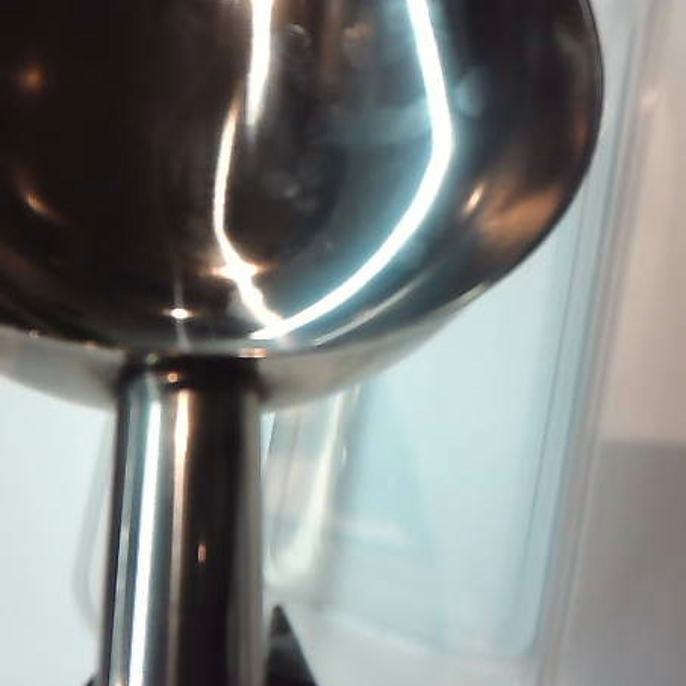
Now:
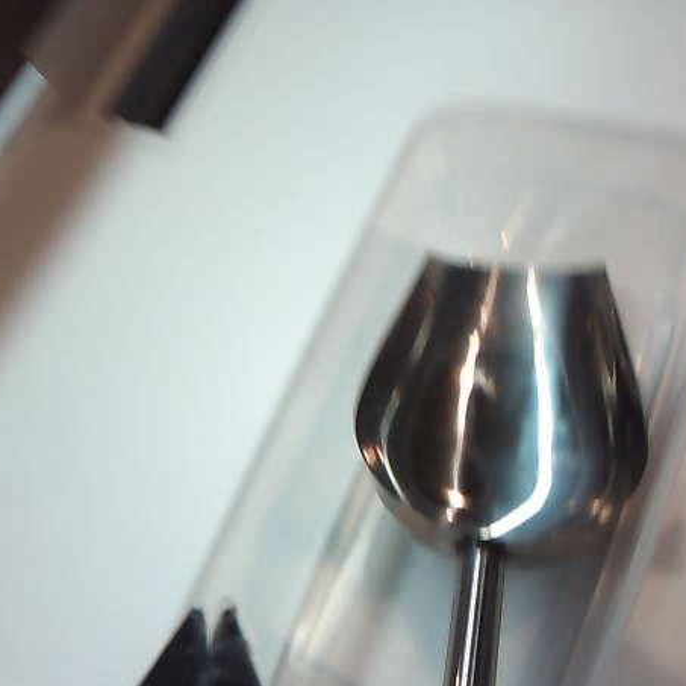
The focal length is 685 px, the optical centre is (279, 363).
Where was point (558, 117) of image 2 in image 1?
out of view
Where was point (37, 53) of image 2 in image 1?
out of view
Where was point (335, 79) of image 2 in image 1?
out of view
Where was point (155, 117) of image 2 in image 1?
out of view
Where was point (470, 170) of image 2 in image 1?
out of view
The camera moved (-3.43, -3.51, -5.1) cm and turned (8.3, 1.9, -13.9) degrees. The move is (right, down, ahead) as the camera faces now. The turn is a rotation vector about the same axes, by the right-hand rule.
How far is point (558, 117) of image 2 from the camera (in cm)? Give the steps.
Match in image 1: out of view, so can't triangulate
Depth ≈ 41.6 cm
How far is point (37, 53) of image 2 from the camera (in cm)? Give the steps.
Match in image 1: out of view, so can't triangulate
Depth ≈ 49.1 cm
